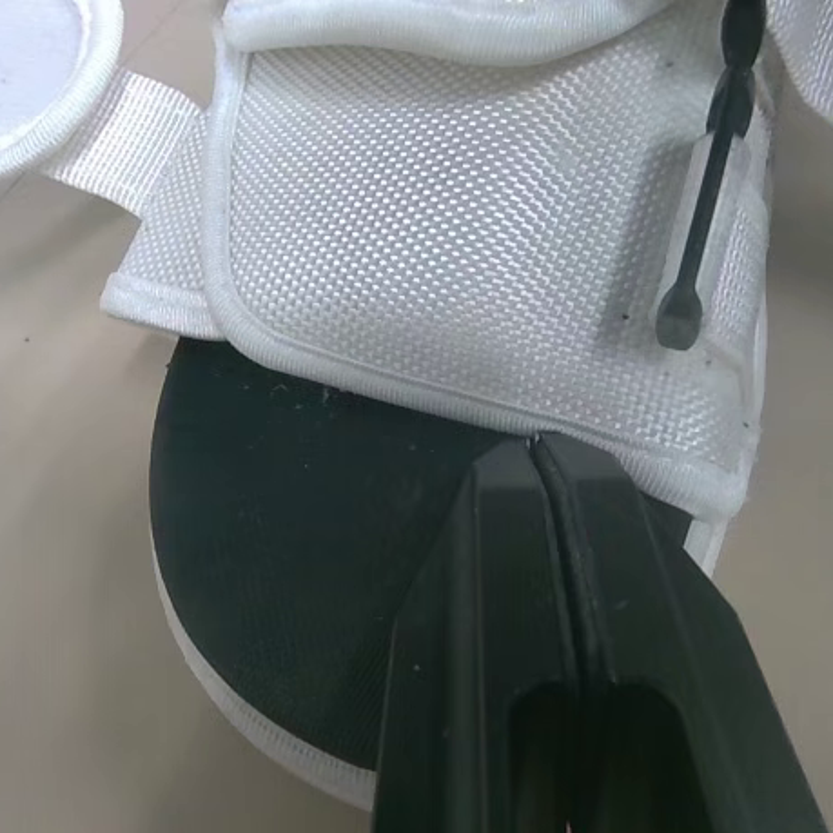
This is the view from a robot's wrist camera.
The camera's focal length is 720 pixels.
In the real world, the longest dimension of the thin white strap at pixel <117, 155> is about 23 mm.
From the image, the width of the thin white strap at pixel <117, 155> is estimated at 15 mm.
